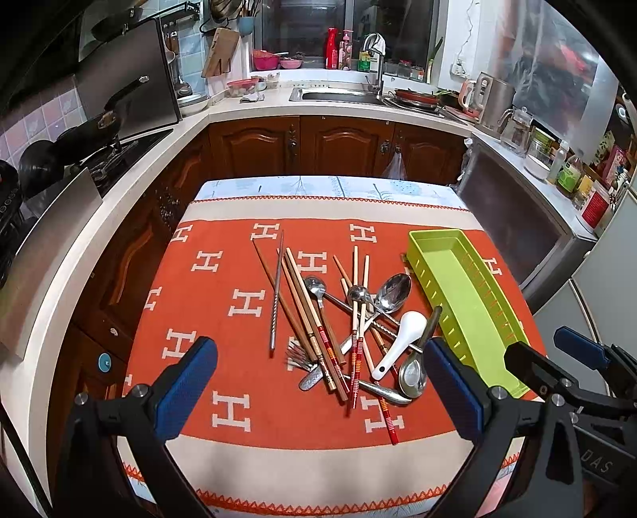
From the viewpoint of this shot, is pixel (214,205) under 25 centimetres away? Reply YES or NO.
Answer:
NO
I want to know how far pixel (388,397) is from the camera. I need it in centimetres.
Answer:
25.0 centimetres
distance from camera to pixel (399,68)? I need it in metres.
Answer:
1.023 metres
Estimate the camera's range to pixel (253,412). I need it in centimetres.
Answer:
23.9 centimetres
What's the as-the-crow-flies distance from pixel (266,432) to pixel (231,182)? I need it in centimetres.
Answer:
54.1 centimetres
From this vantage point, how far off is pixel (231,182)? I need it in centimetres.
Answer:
55.5 centimetres
